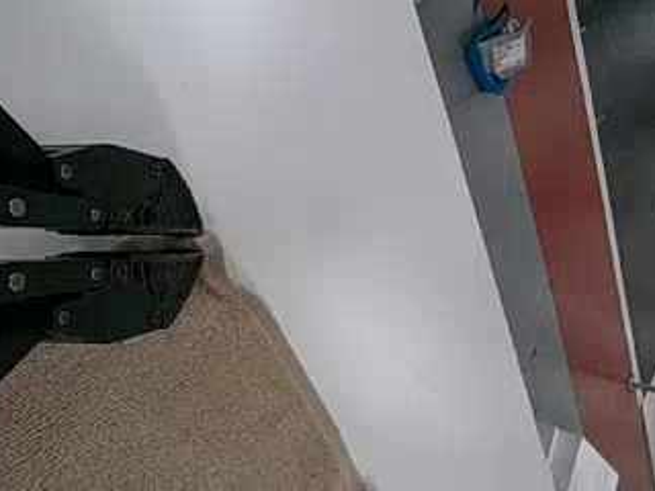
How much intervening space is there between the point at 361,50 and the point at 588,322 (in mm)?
2715

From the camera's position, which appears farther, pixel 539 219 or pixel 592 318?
pixel 592 318

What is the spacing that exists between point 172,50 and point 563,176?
2440 millimetres

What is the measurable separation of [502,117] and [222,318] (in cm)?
192.0

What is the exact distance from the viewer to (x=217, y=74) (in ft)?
0.76

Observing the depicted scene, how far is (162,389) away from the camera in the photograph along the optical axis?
218 mm

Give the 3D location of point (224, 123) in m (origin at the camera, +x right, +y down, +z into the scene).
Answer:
(-0.054, -0.064, 0.234)

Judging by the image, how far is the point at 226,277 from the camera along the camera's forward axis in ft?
0.78

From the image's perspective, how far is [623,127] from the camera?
2803 millimetres

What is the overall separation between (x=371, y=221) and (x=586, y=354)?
106.43 inches

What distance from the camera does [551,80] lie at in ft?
7.09

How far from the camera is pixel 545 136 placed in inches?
83.43

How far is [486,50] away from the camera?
1629mm

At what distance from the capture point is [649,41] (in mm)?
3141

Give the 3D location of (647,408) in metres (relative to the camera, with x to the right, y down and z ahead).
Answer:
(2.426, 1.233, 3.216)

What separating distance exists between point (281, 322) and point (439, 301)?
137 millimetres

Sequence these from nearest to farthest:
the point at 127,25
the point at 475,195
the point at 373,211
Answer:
the point at 127,25
the point at 373,211
the point at 475,195

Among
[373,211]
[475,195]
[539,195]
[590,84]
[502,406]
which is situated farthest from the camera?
[590,84]

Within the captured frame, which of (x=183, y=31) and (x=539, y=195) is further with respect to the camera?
(x=539, y=195)

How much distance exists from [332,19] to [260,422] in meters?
0.24

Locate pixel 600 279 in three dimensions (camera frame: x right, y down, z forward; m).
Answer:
(1.653, 0.204, 2.590)

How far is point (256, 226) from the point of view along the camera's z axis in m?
0.25

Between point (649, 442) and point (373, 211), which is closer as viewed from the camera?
point (373, 211)
